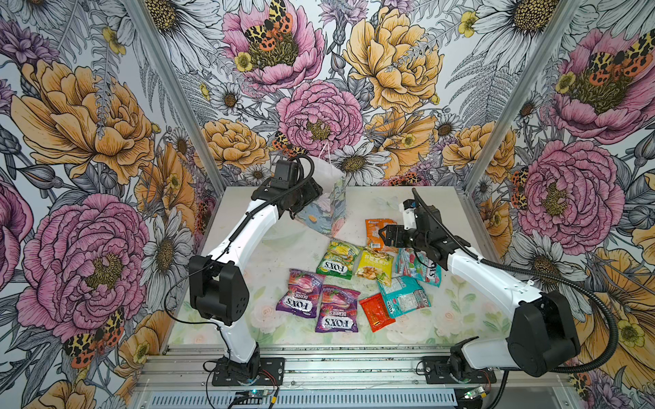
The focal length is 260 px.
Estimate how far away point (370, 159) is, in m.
1.154
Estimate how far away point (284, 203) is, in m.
0.625
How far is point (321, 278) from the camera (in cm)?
91.6
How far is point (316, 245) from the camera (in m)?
1.034
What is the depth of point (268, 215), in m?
0.581
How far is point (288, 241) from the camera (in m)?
1.044
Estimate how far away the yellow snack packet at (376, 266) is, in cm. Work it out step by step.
Opposite edges: (360, 260), (392, 271)
True size ~ 12.3 cm
Apparent size = sqrt((392 - 360)**2 + (271 - 260)**2) = 34 px
Distance from the camera = focal length * true size / apparent size = 260 * 12.3 / 34 = 94.1 cm
